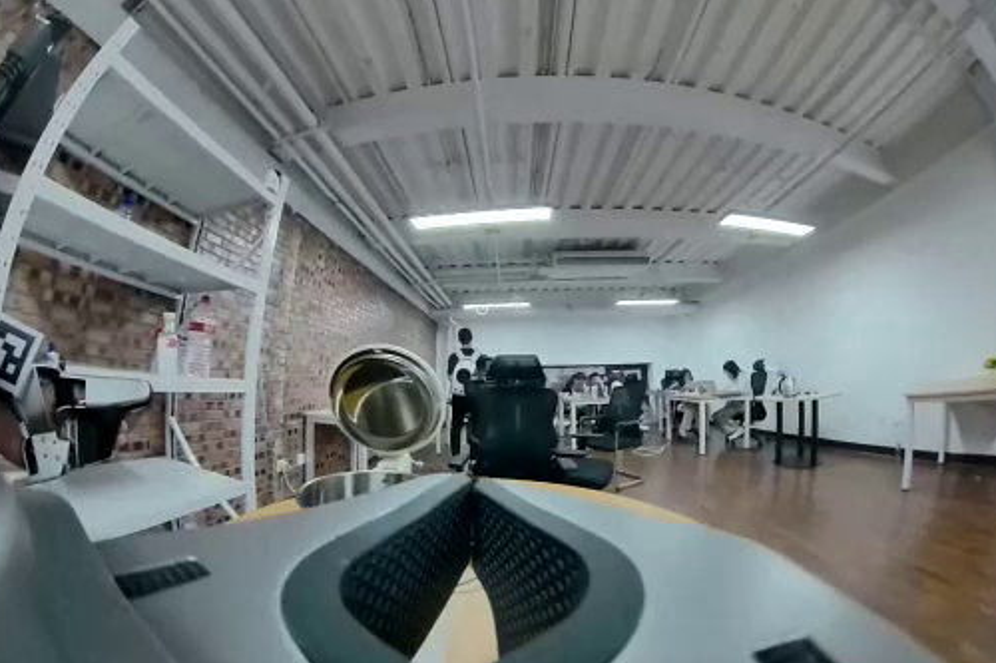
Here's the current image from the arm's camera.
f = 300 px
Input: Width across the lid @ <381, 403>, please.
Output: 11.5 centimetres
